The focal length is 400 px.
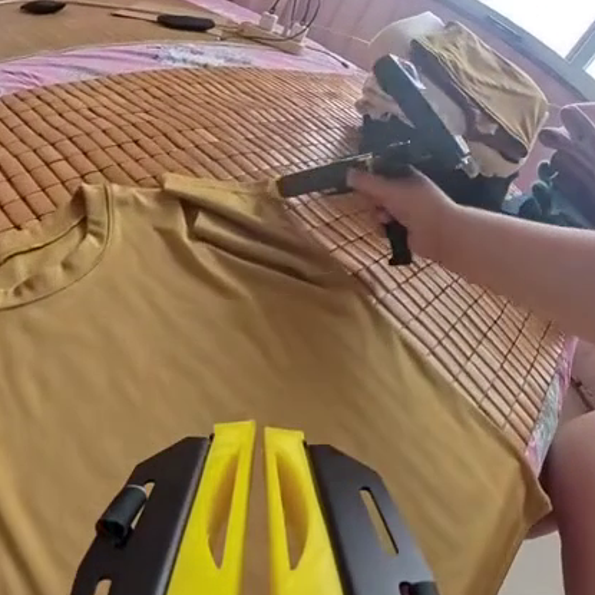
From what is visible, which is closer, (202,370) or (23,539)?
(23,539)

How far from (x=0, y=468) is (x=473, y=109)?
2.251ft

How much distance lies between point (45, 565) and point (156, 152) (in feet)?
1.523

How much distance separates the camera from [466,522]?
0.981 ft

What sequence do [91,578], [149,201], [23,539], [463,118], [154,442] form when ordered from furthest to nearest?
[463,118]
[149,201]
[154,442]
[23,539]
[91,578]

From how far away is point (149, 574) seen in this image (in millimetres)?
60

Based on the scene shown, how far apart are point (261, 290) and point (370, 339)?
11.5 cm

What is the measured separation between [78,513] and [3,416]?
86 mm

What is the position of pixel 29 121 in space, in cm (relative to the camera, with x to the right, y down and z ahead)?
(-33.9, -26.0, 45.8)

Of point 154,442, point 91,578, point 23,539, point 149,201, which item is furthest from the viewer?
point 149,201

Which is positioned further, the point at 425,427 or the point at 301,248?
the point at 301,248

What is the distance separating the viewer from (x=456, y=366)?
429 millimetres

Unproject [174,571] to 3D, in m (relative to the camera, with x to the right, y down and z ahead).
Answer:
(-0.024, 0.051, 0.062)

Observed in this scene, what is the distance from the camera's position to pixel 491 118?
0.556 meters

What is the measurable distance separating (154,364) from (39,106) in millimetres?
465

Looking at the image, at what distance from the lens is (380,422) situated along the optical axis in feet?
1.089

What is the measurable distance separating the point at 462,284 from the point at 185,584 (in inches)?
22.04

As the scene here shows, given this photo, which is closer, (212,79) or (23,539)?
(23,539)

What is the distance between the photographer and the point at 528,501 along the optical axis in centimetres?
36.1

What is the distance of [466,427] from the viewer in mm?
373

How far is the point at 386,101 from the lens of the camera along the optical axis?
0.631m

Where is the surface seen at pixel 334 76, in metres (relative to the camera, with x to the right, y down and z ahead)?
(0.104, -0.600, 1.045)

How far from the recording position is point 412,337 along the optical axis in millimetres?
426
